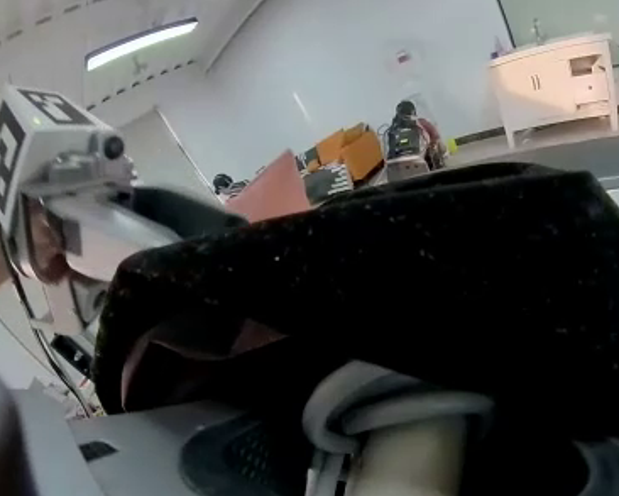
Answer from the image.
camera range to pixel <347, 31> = 241.7 cm
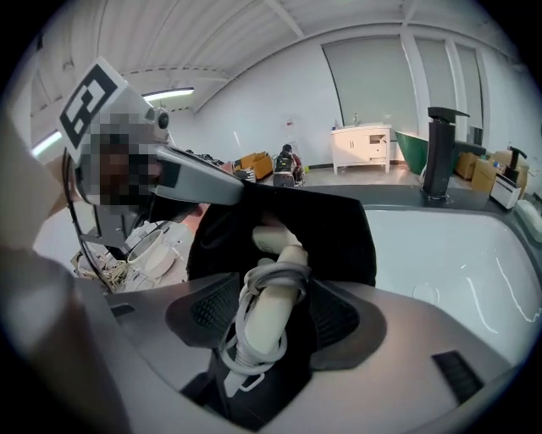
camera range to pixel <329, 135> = 223.2 cm
